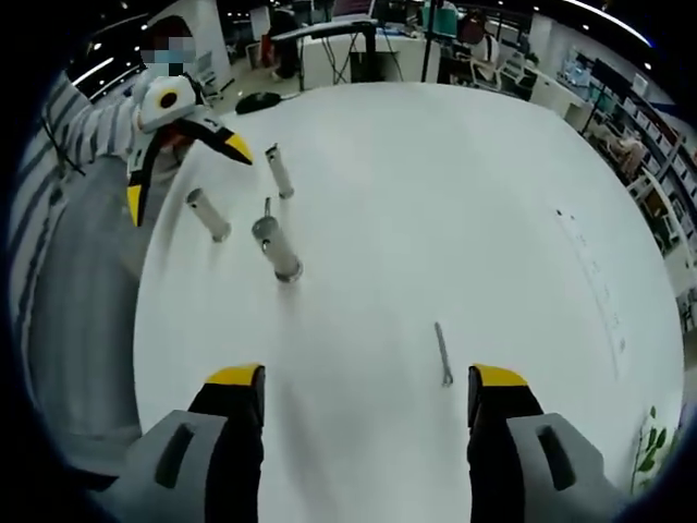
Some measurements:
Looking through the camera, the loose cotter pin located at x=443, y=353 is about 16.5 centimetres away.
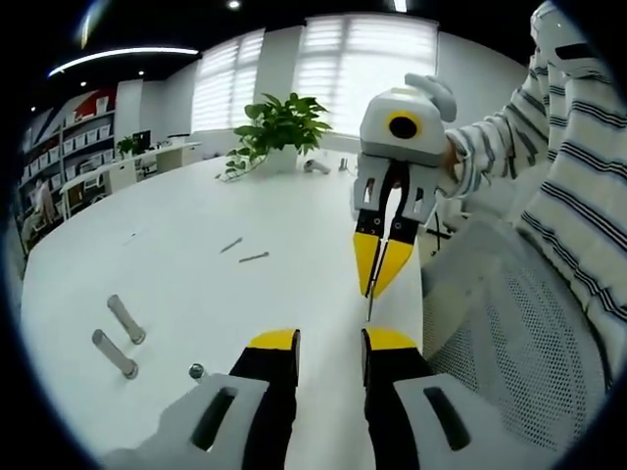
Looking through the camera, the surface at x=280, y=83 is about 214.0 centimetres away.
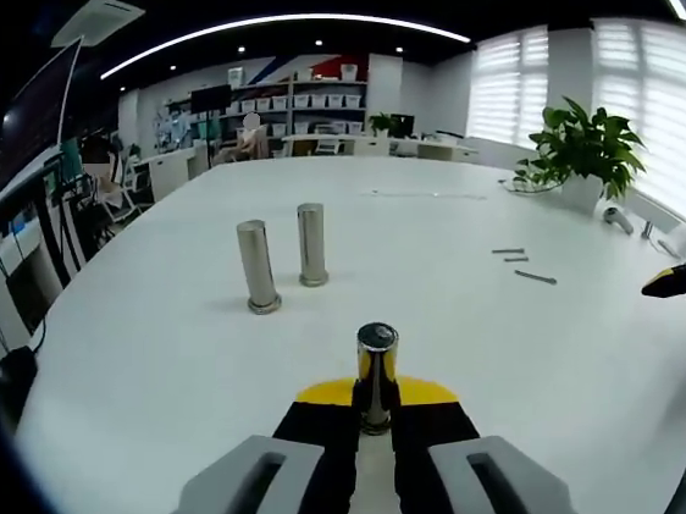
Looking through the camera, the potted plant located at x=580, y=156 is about 45.2 centimetres away.
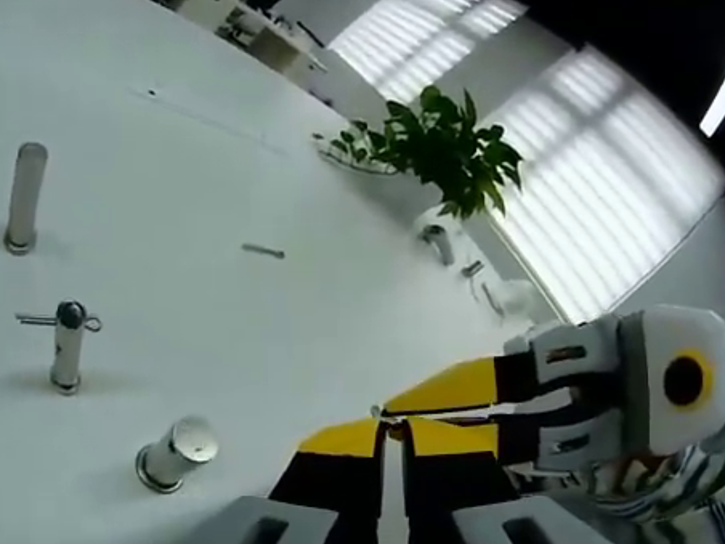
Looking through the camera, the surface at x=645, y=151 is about 173.0 centimetres away.
